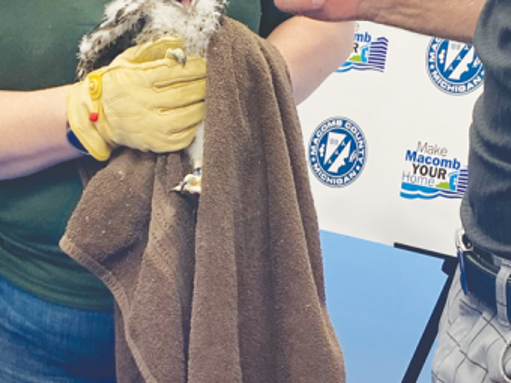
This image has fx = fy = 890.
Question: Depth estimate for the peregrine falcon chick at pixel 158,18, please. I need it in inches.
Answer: Roughly 41.3 inches.

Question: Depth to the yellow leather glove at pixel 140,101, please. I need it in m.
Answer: Roughly 1.041 meters.

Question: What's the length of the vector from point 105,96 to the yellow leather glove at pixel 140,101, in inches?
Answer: Roughly 1.8 inches.

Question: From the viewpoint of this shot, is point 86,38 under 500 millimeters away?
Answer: No.

